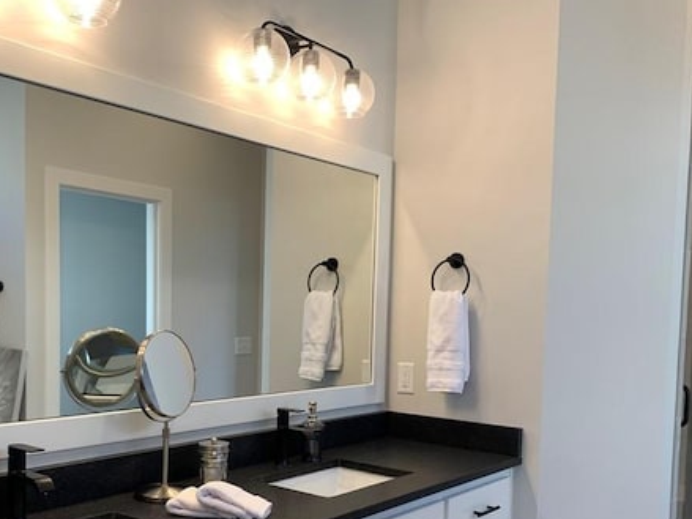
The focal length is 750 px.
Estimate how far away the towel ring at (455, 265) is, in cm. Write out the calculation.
Endpoints: (462, 254), (462, 293)
Physical size ≈ 14.1 cm
Size in pixels = 293 − 254 = 39 px
Depth = focal length × physical size ÷ size in pixels = 750 × 14.1 ÷ 39 = 271.2 cm
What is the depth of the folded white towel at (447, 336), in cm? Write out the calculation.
Endpoints: (448, 290), (447, 393)
Physical size ≈ 35.6 cm
Size in pixels = √((448 − 447)² + (393 − 290)²) = 103 px
Depth = focal length × physical size ÷ size in pixels = 750 × 35.6 ÷ 103 = 259.2 cm
